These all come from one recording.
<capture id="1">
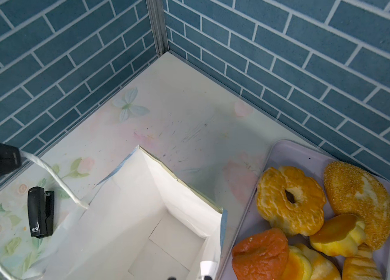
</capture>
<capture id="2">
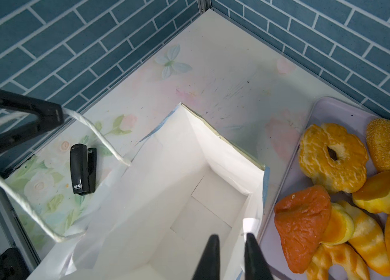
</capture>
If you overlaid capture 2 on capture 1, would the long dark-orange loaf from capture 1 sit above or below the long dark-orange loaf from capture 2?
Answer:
Below
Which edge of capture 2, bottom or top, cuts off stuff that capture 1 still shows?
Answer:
Top
